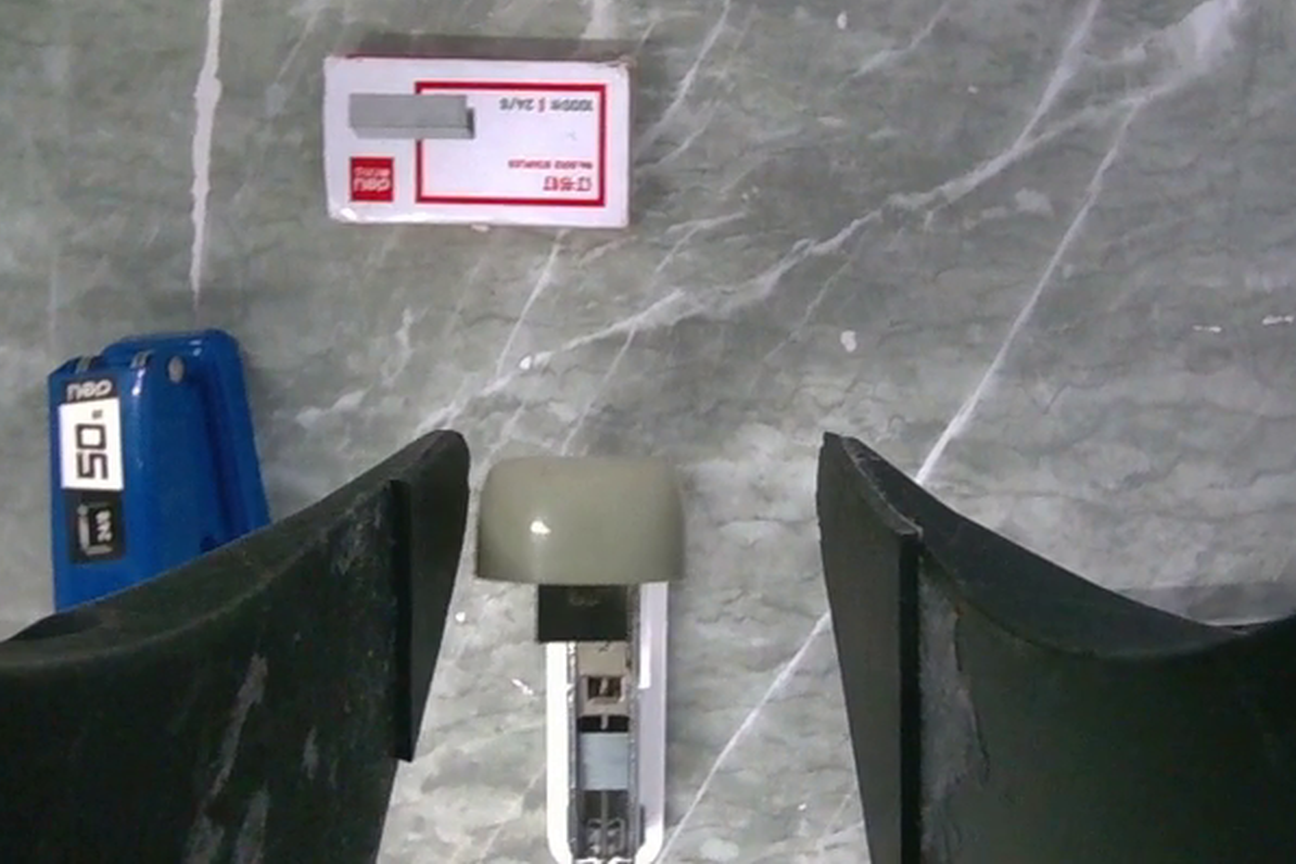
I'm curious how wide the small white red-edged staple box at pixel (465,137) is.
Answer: roughly 1.4 inches
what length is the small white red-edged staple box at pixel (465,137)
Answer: roughly 2.7 inches
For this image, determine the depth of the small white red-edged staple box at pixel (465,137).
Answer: roughly 8.3 inches
